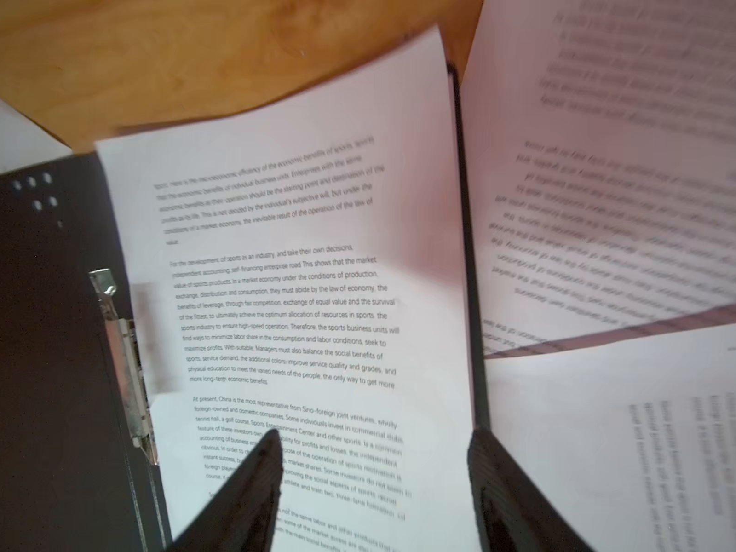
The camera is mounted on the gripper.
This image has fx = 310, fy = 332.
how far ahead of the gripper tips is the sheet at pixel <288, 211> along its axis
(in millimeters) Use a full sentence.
The forward distance from the fingertips along the gripper's axis to the sheet at pixel <288, 211> is 108 millimeters.
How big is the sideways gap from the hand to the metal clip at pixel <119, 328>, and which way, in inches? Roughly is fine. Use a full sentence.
The left/right gap between the gripper fingers and the metal clip at pixel <119, 328> measures 7 inches left.
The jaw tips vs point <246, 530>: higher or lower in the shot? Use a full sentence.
In the shot, the jaw tips appear higher than point <246, 530>.
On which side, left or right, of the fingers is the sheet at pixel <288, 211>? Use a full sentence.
To reach the sheet at pixel <288, 211>, the hand has to go left.
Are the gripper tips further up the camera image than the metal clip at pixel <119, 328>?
No.
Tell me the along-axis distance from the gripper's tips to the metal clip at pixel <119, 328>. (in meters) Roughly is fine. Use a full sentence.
Measured along the approach axis, the fingertips are short of the metal clip at pixel <119, 328> by 0.11 meters.
